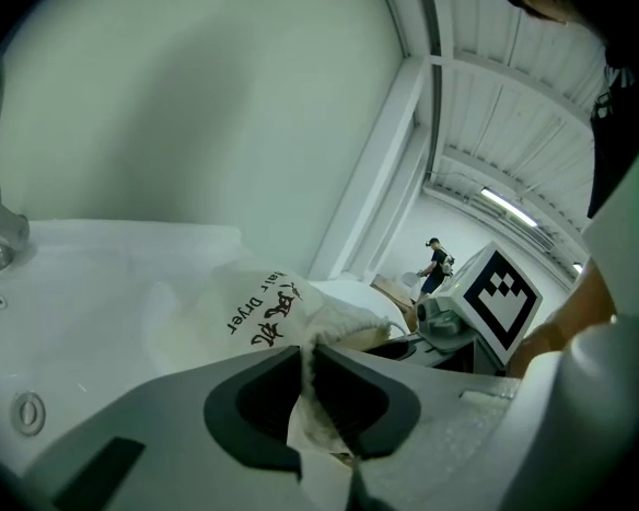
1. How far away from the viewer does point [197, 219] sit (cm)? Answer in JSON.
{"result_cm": 43.7}
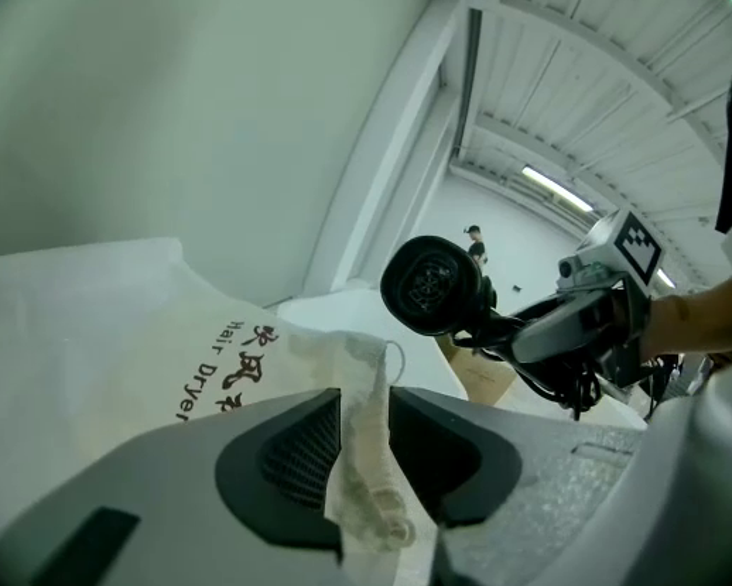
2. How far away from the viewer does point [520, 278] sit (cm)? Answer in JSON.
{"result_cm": 368.7}
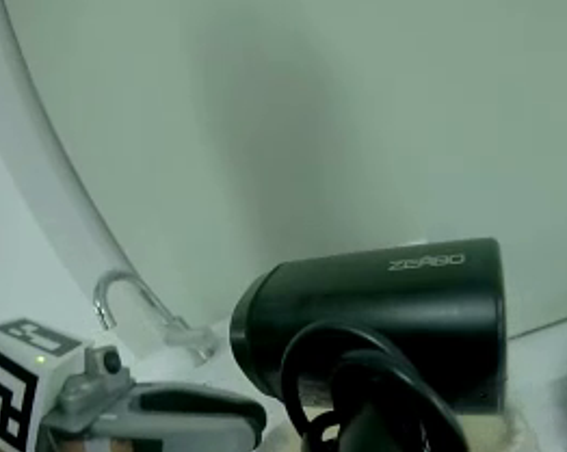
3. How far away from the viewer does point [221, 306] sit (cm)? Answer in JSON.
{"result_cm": 88.8}
